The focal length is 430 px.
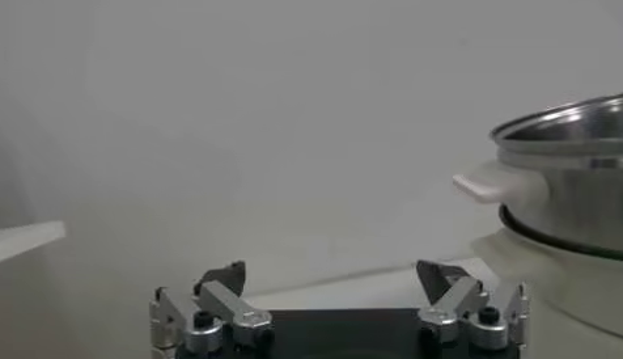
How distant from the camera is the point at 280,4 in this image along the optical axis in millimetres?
639

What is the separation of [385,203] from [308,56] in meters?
0.257

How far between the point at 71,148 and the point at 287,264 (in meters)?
0.411

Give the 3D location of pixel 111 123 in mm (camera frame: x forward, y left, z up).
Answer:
(701, 328, 91)

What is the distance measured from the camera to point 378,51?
63.9 centimetres

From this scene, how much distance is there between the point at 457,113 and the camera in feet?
2.118

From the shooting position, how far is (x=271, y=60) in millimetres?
656

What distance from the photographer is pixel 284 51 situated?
2.137 ft

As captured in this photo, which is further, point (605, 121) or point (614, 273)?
point (605, 121)

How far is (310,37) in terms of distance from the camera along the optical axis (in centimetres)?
64.4

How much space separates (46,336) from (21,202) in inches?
9.86

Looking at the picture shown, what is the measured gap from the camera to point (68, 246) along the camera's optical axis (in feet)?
2.464

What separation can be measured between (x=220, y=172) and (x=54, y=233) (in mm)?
254

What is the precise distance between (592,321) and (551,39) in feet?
1.532

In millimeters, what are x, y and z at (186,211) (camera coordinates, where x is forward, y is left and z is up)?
(716, 208, -53)

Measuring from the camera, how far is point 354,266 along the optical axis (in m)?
0.703

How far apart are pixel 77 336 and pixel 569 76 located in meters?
0.924

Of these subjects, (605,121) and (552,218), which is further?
(605,121)

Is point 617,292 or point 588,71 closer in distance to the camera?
point 617,292

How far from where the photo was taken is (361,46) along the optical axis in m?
0.640

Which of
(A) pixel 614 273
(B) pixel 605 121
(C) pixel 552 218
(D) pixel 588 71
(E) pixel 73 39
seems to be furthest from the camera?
(E) pixel 73 39

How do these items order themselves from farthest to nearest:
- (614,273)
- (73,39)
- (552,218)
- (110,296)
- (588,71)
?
1. (110,296)
2. (73,39)
3. (588,71)
4. (552,218)
5. (614,273)

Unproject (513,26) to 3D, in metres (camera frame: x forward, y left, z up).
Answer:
(0.615, -0.293, 0.221)
